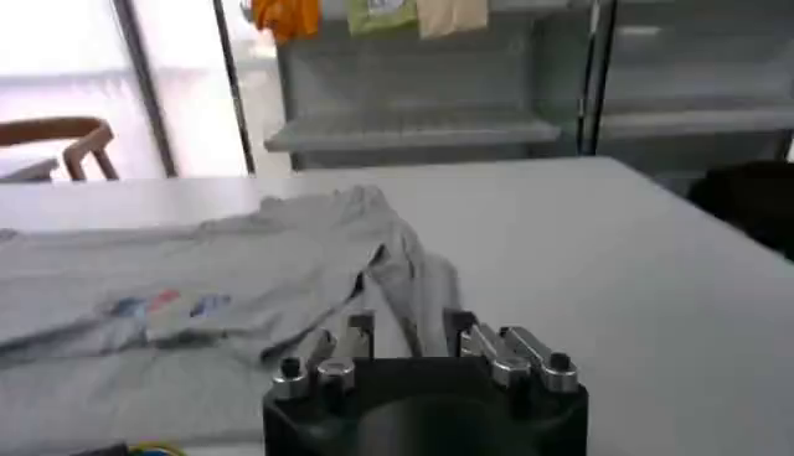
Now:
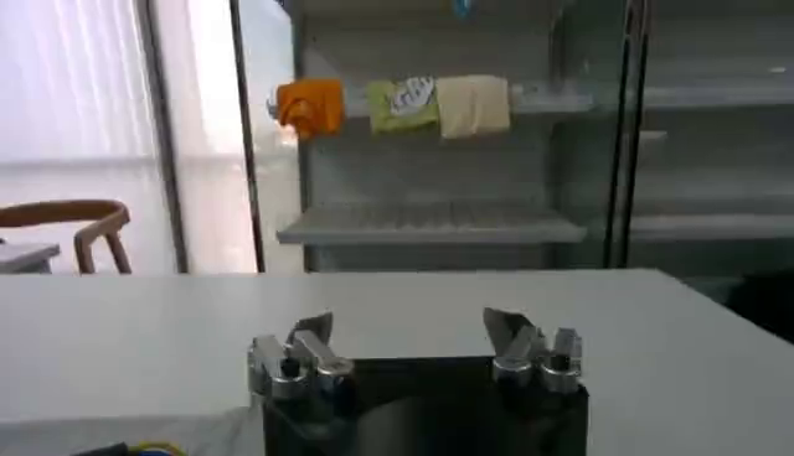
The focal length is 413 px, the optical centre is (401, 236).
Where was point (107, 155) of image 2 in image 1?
[77, 68]
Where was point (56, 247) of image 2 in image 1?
[53, 160]
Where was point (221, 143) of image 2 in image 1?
[196, 51]
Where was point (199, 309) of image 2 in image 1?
[204, 203]
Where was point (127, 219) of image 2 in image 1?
[111, 136]
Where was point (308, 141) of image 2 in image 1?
[286, 47]
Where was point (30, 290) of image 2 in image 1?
[47, 196]
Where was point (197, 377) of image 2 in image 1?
[214, 250]
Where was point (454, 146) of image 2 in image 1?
[434, 48]
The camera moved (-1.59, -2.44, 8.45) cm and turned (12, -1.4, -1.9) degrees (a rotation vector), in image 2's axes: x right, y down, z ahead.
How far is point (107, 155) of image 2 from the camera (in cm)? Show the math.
Match in image 1: (77, 68)
Lens distortion: small
Without the rotation = (77, 68) rotated by (-12, 1.4, 1.9) degrees = (116, 155)
Disparity in x = 116 - 107 = 9 px, too small to triangulate
Depth by eye ≈ 186.5 cm
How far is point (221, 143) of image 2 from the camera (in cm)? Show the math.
Match in image 1: (196, 51)
Lens distortion: small
Without the rotation = (196, 51) rotated by (-12, 1.4, 1.9) degrees = (226, 143)
Disparity in x = 226 - 221 = 5 px, too small to triangulate
Depth by eye ≈ 179.9 cm
